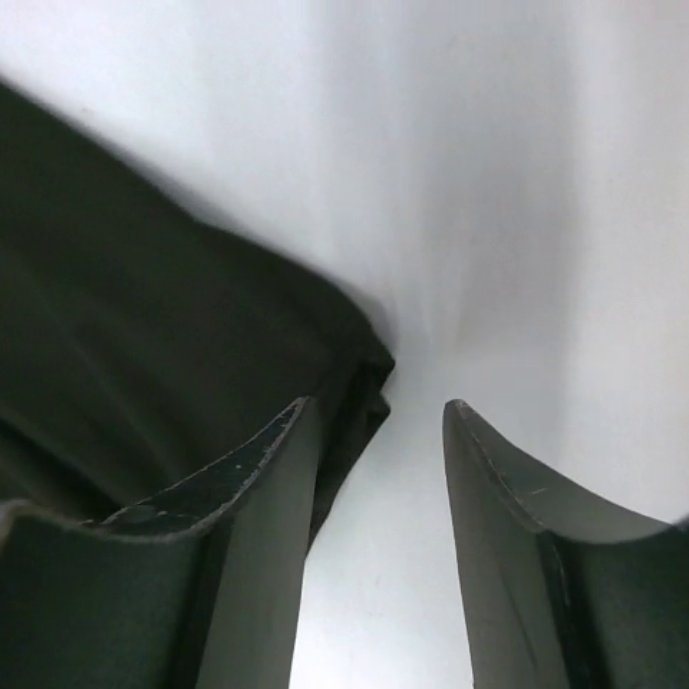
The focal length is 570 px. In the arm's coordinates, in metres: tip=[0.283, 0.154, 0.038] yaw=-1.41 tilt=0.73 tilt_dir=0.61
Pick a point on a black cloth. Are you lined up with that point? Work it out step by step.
Black cloth: at (111, 340)
Spot straight below the gripper: (409, 375)
Gap right in the image: about -0.112 m
Gap up in the image: about 0.003 m
Image right, in the arm's axes = (cos(yaw), sin(yaw)) = (cos(-1.41), sin(-1.41)) = (0.160, -0.987)
Image up, in the arm's axes = (-sin(yaw), cos(yaw)) = (0.987, 0.160)
Move = gap right * image right + gap up * image up = -0.112 * (0.160, -0.987) + 0.003 * (0.987, 0.160) = (-0.015, 0.111) m
Target = tip + move = (0.283, 0.154) + (-0.015, 0.111) = (0.268, 0.265) m
Length of the move = sqrt((-0.015)^2 + 0.111^2) = 0.112 m
Lined up (within 0.02 m)? 0.112 >= 0.02, so no
